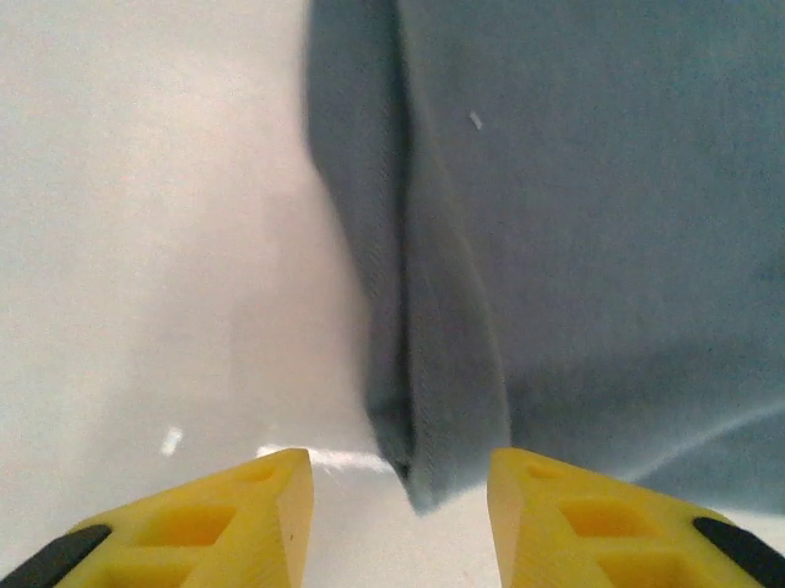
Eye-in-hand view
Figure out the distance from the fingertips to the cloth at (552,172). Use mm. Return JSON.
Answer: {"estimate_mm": 92}
